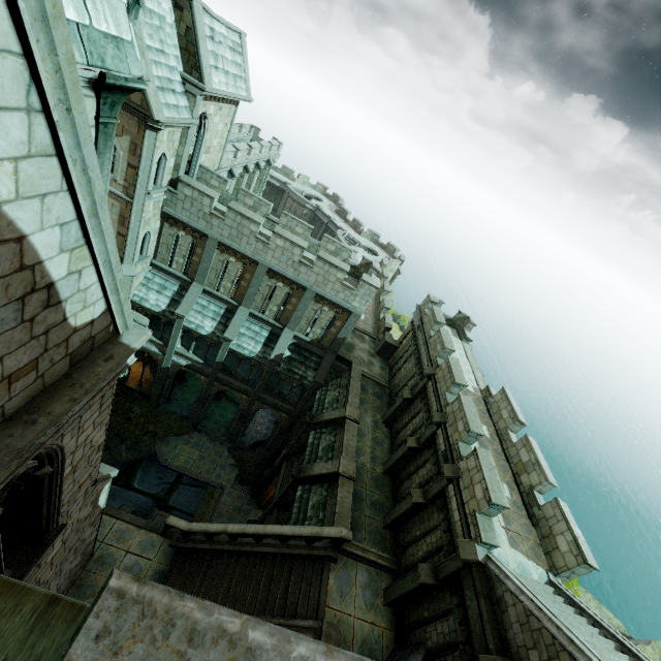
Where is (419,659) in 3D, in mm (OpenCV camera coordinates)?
(2733, 10062, 10109)

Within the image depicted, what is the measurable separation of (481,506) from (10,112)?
1362 cm

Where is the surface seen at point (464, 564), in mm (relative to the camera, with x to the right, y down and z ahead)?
(4221, 7382, 10430)

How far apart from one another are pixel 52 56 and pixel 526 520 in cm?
1689

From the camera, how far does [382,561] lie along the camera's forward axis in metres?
13.8

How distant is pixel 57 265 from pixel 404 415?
18.6 m

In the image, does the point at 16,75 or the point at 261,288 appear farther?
the point at 261,288

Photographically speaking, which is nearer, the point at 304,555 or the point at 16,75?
the point at 16,75

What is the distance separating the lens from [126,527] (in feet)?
46.1

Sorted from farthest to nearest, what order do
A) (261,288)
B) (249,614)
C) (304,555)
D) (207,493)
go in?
(207,493) → (261,288) → (304,555) → (249,614)

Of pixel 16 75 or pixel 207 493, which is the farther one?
pixel 207 493

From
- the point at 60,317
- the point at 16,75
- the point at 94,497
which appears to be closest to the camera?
the point at 16,75

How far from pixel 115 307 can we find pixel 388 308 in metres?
26.9

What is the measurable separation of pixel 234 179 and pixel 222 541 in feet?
87.5

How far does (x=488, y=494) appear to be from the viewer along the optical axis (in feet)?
36.4

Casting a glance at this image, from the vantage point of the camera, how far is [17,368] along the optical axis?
11.6 feet

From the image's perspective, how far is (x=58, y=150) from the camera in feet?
8.79

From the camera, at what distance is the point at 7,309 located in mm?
3021

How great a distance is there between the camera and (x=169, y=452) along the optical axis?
23375 mm

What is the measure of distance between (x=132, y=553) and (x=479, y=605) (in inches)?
514

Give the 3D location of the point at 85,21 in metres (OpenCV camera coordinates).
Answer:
(-2.31, -2.92, 3.12)

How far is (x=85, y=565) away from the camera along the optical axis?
12.5m

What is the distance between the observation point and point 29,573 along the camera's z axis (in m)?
7.14
